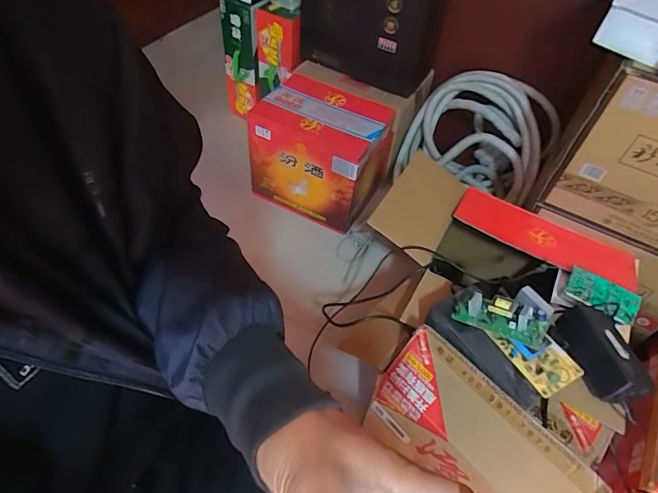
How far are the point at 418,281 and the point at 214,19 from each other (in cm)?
128.5

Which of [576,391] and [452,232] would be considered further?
[452,232]

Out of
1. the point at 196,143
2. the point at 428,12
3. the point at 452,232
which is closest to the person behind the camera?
the point at 196,143

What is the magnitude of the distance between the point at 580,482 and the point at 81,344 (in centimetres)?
59.8

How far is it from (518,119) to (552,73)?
0.140 m

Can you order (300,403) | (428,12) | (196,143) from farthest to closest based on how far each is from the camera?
(428,12), (196,143), (300,403)

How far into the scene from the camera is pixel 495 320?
0.655 m

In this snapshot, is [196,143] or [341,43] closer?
[196,143]

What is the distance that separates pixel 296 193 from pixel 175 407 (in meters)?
0.870

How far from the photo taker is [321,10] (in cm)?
115.4

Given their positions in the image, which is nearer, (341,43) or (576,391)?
(576,391)

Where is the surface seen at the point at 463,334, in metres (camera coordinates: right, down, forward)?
(0.204, 0.133, 0.661)

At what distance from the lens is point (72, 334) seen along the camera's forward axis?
249 millimetres

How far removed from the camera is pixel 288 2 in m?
1.167

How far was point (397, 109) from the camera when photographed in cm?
119.9

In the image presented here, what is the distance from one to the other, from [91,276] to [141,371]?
0.293 feet

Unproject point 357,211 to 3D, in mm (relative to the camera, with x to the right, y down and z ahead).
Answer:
(81, -100, 1251)

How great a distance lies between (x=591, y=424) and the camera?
26.02 inches

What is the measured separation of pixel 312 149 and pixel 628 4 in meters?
0.659

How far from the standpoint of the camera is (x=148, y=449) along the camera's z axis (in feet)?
1.274

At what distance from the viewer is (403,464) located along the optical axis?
25.0cm

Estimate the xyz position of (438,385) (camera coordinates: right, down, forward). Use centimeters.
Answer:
(16.8, 21.3, 66.7)

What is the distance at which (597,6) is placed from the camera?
35.57 inches
